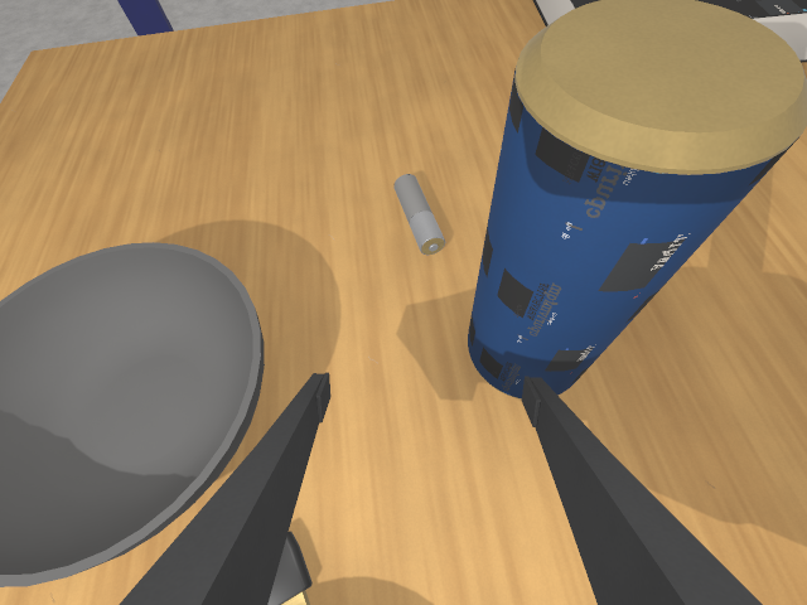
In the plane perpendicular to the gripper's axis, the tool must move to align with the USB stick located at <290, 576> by 5 cm to the left and 7 cm down.
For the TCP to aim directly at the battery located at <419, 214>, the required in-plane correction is 0 cm to the left and 4 cm up.
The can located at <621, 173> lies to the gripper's right.
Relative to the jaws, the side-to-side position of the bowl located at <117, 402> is 14 cm to the left.
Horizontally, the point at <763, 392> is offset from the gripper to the right.
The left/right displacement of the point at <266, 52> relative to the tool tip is 13 cm to the left.
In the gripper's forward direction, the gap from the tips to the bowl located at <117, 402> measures 4 cm.
